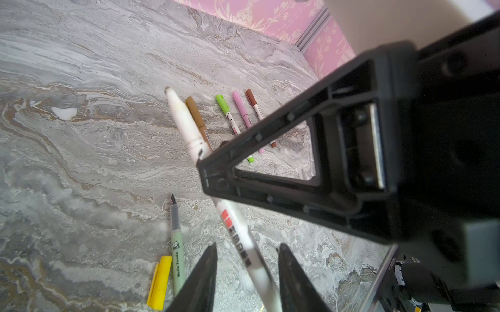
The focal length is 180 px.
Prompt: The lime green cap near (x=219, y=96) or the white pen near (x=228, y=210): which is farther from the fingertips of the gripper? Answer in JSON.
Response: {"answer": "lime green cap"}

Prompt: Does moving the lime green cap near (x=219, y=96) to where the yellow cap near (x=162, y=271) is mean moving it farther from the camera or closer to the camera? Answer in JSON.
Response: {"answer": "closer"}

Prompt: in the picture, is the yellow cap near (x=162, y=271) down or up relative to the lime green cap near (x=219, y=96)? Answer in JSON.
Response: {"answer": "down"}

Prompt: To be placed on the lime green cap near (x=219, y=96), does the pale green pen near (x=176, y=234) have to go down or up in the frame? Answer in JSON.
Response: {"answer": "up"}

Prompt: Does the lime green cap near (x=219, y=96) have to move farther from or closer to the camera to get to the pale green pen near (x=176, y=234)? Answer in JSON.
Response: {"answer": "closer"}

